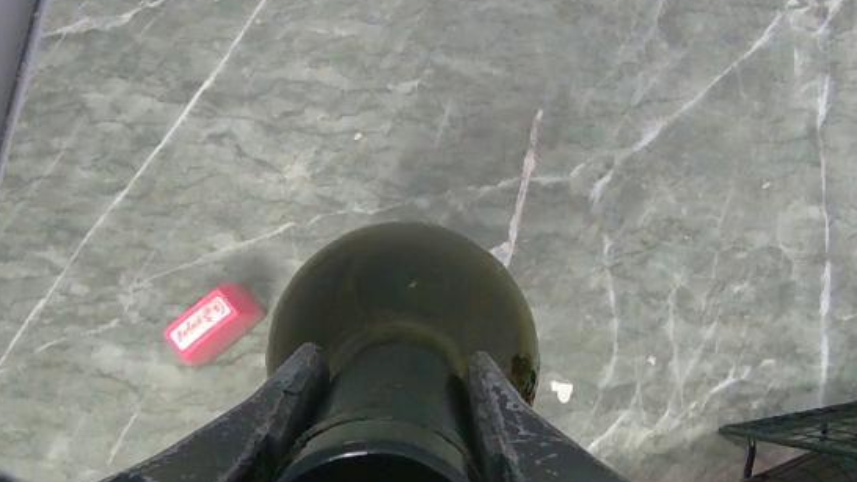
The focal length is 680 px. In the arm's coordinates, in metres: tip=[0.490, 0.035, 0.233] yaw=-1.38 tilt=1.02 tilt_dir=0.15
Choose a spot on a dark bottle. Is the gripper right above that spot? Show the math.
Dark bottle: pixel (401, 294)
Going straight down, the gripper lands at: (392, 367)
Gap right in the image ≈ 0.000 m
Gap up in the image ≈ 0.016 m
Image right, in the arm's axes = (cos(yaw), sin(yaw)) = (cos(-1.38), sin(-1.38)) = (0.190, -0.982)
Image up, in the arm's axes = (-sin(yaw), cos(yaw)) = (0.982, 0.190)
Move = gap right × image right + gap up × image up = 0.000 × (0.190, -0.982) + 0.016 × (0.982, 0.190) = (0.016, 0.003) m
Target = tip + move = (0.490, 0.035) + (0.016, 0.003) = (0.506, 0.038) m
Length of the move = √(0.016² + 0.003²) = 0.016 m
Lined up (within 0.02 m)? 0.016 < 0.02, so yes
